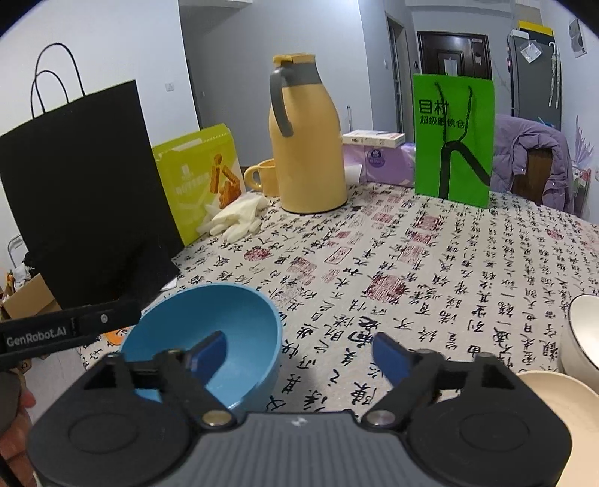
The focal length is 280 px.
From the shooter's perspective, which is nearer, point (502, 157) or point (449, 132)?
point (449, 132)

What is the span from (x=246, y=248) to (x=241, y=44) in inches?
141.98

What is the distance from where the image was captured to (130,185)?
36.3 cm

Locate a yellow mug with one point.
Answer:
[261,176]

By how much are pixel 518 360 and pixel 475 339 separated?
0.185 ft

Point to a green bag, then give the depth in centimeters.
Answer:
(453,138), 45.1 centimeters

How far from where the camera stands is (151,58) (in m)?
1.69

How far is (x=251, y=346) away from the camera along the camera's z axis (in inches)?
9.97

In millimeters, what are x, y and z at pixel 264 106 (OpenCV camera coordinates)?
(-442, -2036, 3006)

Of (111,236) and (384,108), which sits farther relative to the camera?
(384,108)

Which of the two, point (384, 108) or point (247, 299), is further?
point (384, 108)

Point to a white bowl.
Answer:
[584, 330]

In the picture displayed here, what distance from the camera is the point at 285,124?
1.388 ft

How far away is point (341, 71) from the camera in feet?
7.43

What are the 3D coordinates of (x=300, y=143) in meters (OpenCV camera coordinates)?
(0.001, -0.223, 0.455)

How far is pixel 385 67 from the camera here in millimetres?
2428

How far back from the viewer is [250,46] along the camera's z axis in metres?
2.56

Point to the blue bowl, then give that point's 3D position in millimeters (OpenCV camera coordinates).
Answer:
(209, 311), at (-91, 41, 269)

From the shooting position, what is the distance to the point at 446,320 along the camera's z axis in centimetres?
27.2

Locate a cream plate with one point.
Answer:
(555, 404)

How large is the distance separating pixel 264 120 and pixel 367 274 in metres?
3.40

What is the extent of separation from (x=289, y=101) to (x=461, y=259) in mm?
380
